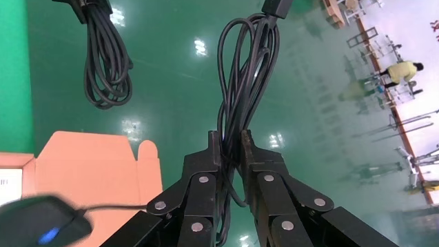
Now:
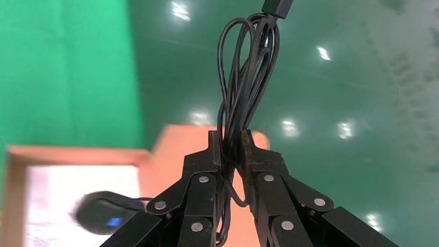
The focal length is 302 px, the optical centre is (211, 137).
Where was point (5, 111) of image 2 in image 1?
out of view
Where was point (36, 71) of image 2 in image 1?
out of view
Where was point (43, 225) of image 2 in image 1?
out of view
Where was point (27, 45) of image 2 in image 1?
out of view
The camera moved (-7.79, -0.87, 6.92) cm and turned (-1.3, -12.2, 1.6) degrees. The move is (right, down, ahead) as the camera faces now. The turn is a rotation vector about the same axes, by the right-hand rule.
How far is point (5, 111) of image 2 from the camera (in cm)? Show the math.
In image 1: out of view, so can't triangulate
Depth by eye ≈ 40.1 cm
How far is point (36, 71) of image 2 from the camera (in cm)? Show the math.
In image 1: out of view, so can't triangulate
Depth by eye ≈ 44.1 cm
